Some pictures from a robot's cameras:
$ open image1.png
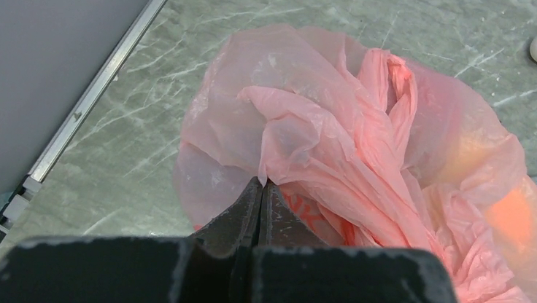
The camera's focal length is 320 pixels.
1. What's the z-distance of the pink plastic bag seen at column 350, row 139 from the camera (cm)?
About 14.3 centimeters.
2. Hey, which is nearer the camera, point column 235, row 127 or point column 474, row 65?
Point column 235, row 127 is closer to the camera.
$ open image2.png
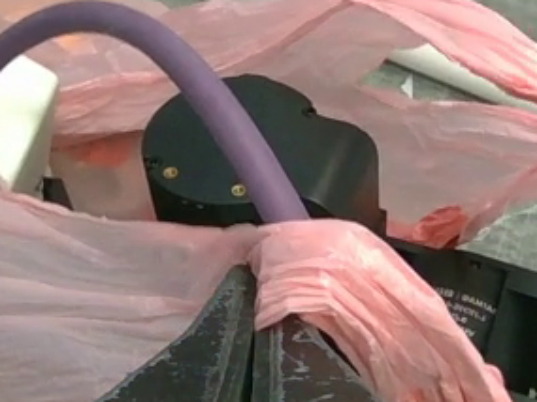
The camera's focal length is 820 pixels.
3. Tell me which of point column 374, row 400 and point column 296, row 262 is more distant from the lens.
I'd go with point column 296, row 262.
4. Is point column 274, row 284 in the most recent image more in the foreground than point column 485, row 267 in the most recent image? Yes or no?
yes
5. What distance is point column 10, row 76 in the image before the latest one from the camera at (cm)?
Its depth is about 23.1 centimeters.
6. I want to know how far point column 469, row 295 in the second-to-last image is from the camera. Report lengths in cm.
It's about 14.1 centimeters away.
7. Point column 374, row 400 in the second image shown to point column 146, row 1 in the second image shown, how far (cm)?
About 50.0 centimeters.
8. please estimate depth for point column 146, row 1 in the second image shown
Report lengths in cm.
That's 55.1 centimeters.
